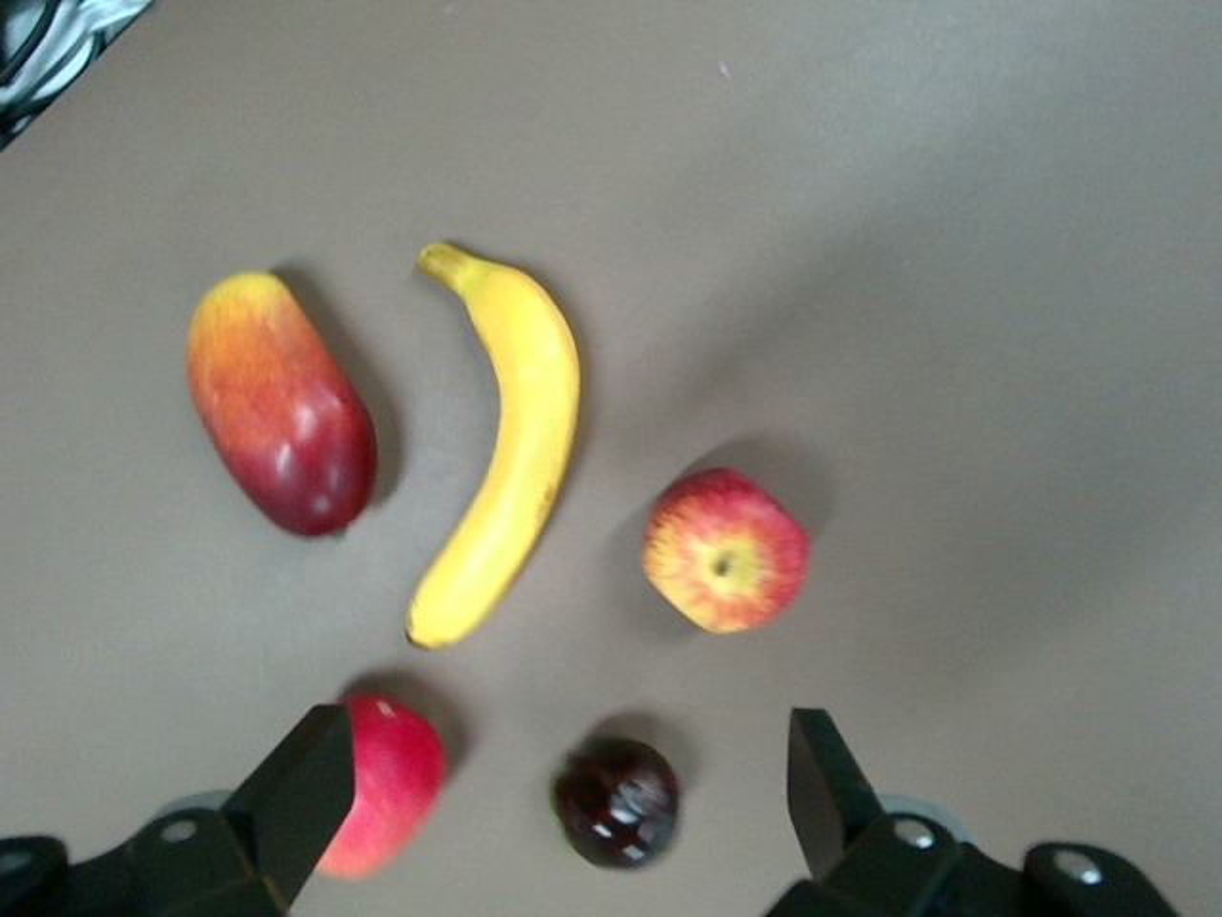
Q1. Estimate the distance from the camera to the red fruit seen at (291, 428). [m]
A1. 0.312 meters.

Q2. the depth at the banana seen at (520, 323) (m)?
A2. 0.325 meters.

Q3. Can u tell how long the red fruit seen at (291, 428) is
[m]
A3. 0.114 meters.

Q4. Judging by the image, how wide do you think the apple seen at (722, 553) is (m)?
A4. 0.070 meters.

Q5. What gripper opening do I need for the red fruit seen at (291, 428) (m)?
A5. 0.062 meters.

